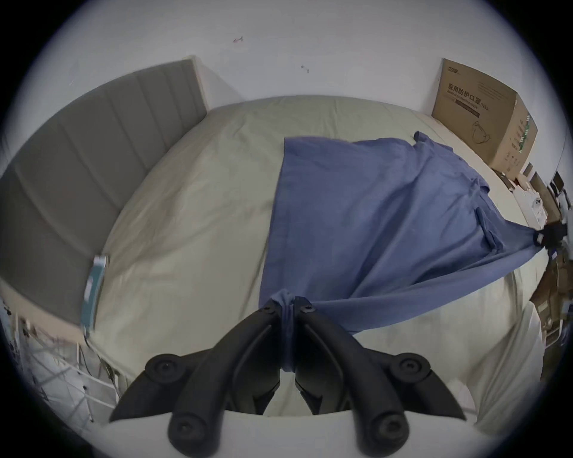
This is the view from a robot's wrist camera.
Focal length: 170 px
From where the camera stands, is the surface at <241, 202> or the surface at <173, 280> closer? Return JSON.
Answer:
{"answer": "surface at <173, 280>"}
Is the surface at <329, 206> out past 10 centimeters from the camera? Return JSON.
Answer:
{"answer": true}
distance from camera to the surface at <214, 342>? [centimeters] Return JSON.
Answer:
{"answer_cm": 15.0}
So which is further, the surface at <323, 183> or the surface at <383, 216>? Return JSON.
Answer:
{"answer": "surface at <323, 183>"}
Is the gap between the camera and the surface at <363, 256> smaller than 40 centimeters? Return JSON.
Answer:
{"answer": true}
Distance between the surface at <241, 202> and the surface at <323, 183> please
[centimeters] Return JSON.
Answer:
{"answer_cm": 13.8}
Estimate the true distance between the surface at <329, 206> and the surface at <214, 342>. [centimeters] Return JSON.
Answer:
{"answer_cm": 23.1}
